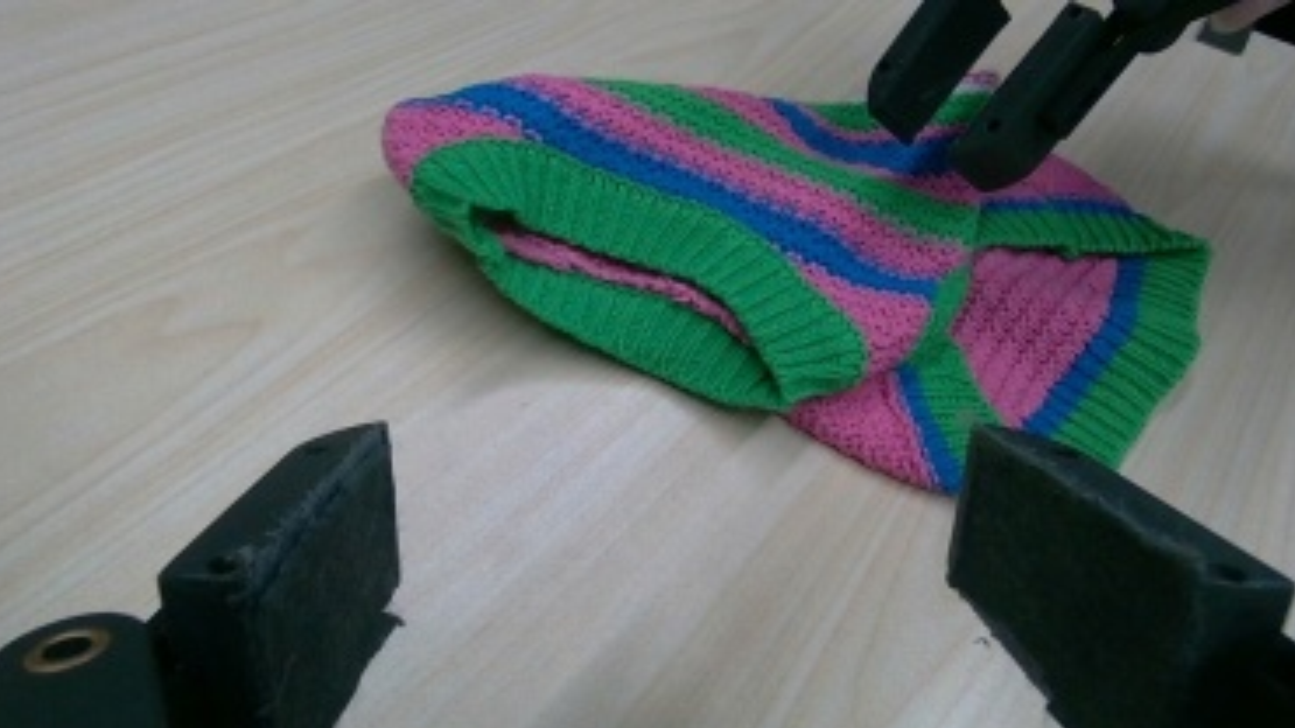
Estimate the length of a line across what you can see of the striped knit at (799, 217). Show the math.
True size ~ 20.4 cm
Edge pixels: (481, 85), (1182, 377)
Apparent size = sqrt((1182 - 481)**2 + (377 - 85)**2) = 759 px
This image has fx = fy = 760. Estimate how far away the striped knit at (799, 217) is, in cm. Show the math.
Distance from the camera = focal length * true size / apparent size = 760 * 20.4 / 759 = 20.4 cm
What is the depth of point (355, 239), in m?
0.213
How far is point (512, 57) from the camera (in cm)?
27.9
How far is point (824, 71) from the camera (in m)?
0.299
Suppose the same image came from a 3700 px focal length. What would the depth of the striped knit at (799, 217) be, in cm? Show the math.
Distance from the camera = focal length * true size / apparent size = 3700 * 20.4 / 759 = 99.4 cm
